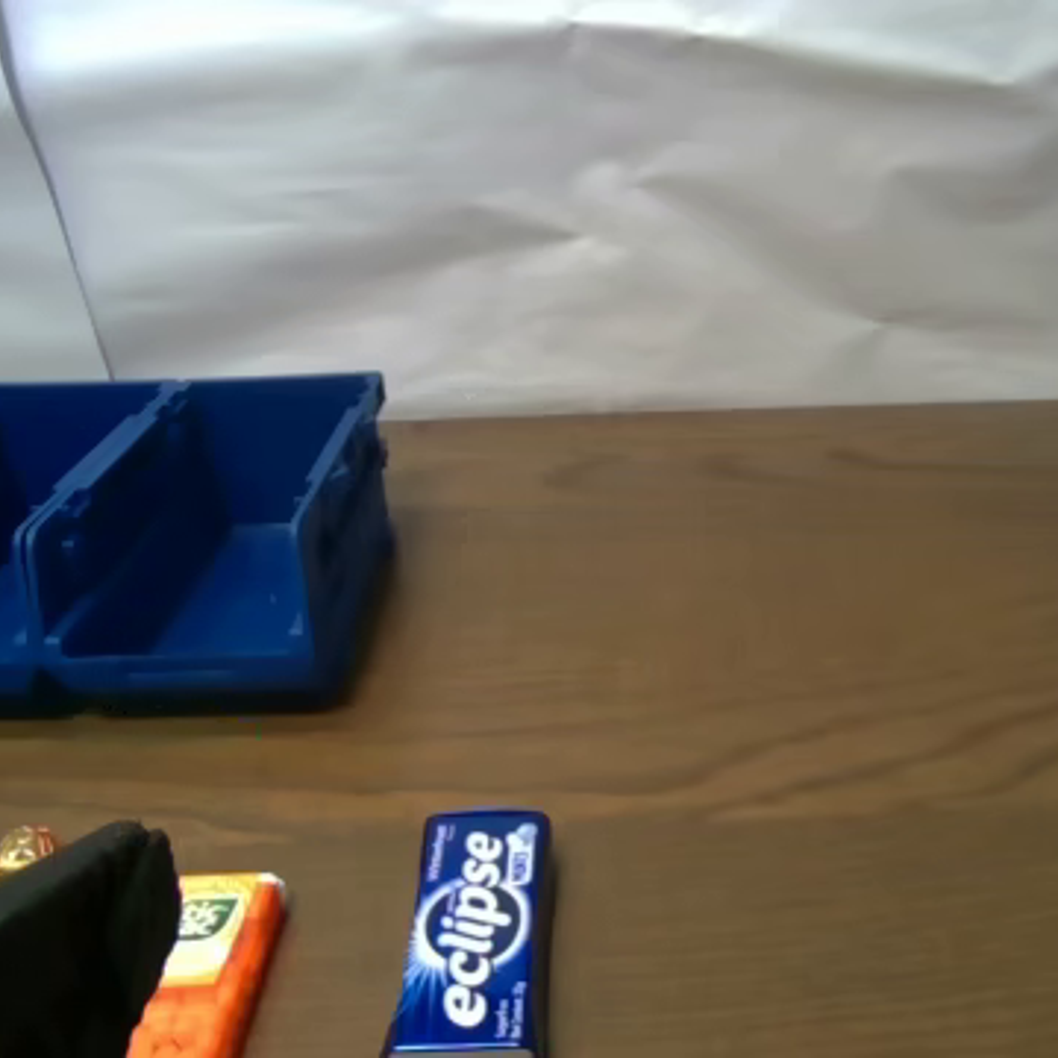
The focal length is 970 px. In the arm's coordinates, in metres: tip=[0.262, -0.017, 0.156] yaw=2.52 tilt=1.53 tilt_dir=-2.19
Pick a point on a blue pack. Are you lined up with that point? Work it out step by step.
Blue pack: at (471, 1009)
Where the gripper would land, going straight down: below the image
Error right in the image ≈ -0.045 m
Error up in the image ≈ 0.077 m
Image right, in the arm's axes = (cos(yaw), sin(yaw)) = (cos(2.52), sin(2.52)) = (-0.813, 0.582)
Image up, in the arm's axes = (-sin(yaw), cos(yaw)) = (-0.582, -0.813)
Move = error right × image right + error up × image up = -0.045 × (-0.813, 0.582) + 0.077 × (-0.582, -0.813) = (-0.008, -0.089) m
Target = tip + move = (0.262, -0.017) + (-0.008, -0.089) = (0.254, -0.106) m
Distance to move = √((-0.008)² + (-0.089)²) = 0.089 m
Lined up (within 0.02 m)? 0.089 ≥ 0.02, so no
